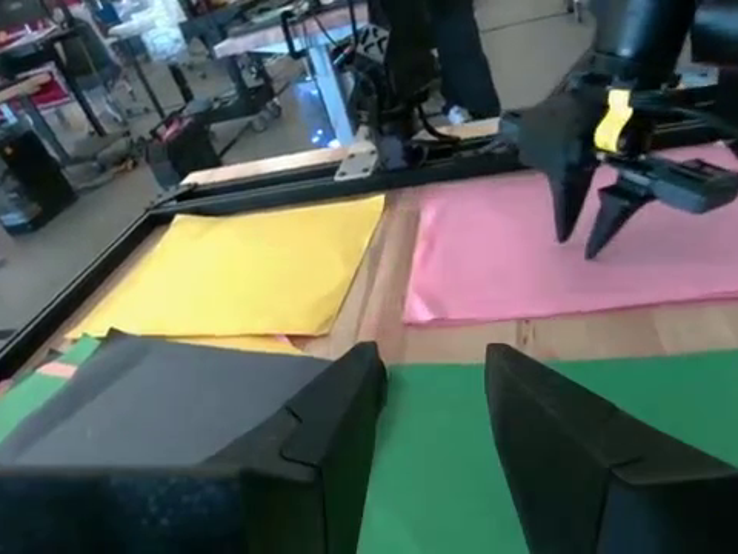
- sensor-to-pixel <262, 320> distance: 0.476 m
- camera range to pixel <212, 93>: 4.006 m
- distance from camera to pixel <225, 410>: 0.386 m
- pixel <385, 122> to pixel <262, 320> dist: 0.275 m
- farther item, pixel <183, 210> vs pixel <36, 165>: pixel <36, 165>
